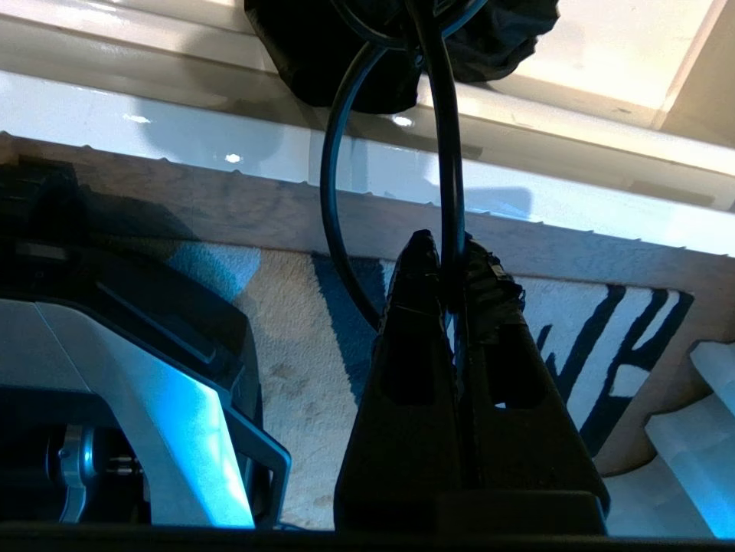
The spot at pixel x=268, y=136 is how far from the camera? Answer in a sentence.
The distance between the lens and the spot at pixel x=268, y=136 is 15.4 centimeters.
What depth does the camera see the patterned rug seen at x=595, y=345 at? Answer in a sentence.
The estimated depth of the patterned rug seen at x=595, y=345 from the camera is 78.3 centimeters.
Could you estimate how much farther the spot at pixel x=164, y=233 is from the camera than the spot at pixel x=628, y=156? Answer in a sentence.
The camera's distance to the spot at pixel x=164, y=233 is greater than its distance to the spot at pixel x=628, y=156 by 41.1 centimeters.
How far is the patterned rug seen at x=595, y=345 from the spot at pixel x=57, y=510? Answer in a sentence.
A straight line from the patterned rug seen at x=595, y=345 to the spot at pixel x=57, y=510 would be 75.9 centimeters long.
Distance of the spot at pixel x=26, y=251 from camera < 20 centimeters? (yes/no)
no
